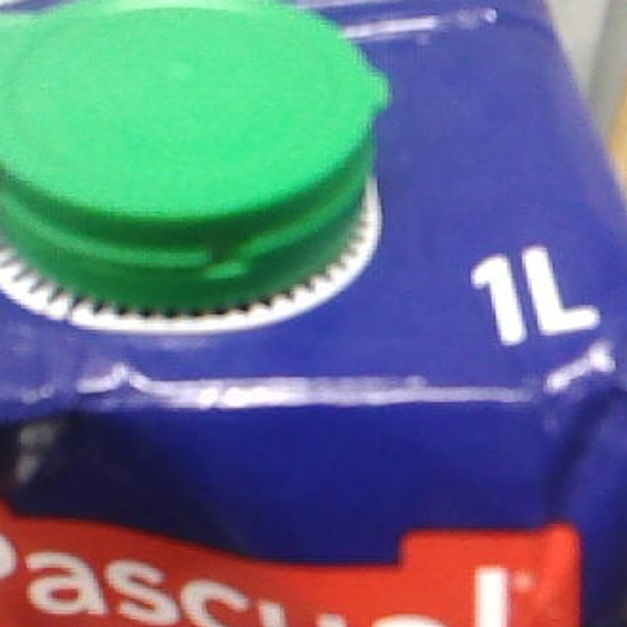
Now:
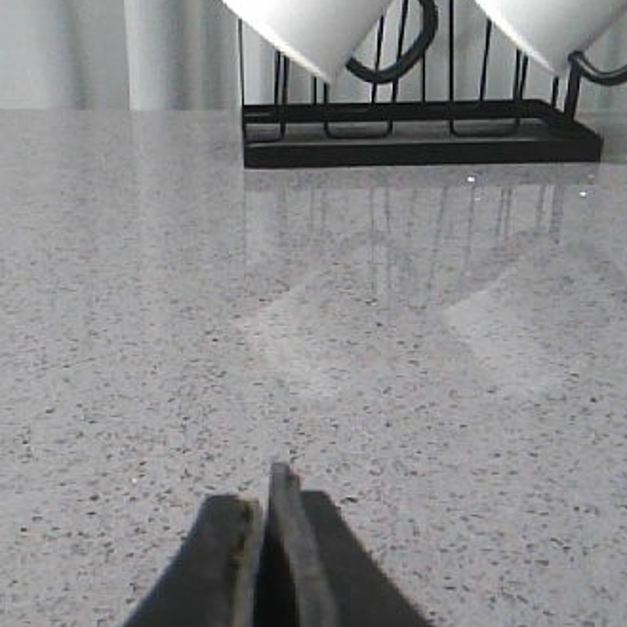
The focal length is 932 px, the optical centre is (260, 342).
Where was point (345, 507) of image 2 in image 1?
out of view
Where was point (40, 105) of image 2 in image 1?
out of view
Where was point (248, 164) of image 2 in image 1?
out of view
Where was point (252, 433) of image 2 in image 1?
out of view
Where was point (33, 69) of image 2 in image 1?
out of view
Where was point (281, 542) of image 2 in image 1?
on the gripper
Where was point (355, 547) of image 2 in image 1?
on the gripper
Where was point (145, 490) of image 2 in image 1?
out of view
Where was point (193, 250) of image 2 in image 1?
out of view
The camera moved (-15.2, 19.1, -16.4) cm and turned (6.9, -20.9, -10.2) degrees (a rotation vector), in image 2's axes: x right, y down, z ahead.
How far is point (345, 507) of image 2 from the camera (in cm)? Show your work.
Same point in image 1: out of view, so can't triangulate
Depth ≈ 26.1 cm
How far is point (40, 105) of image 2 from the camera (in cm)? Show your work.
Same point in image 1: out of view, so can't triangulate
Depth ≈ 77.2 cm
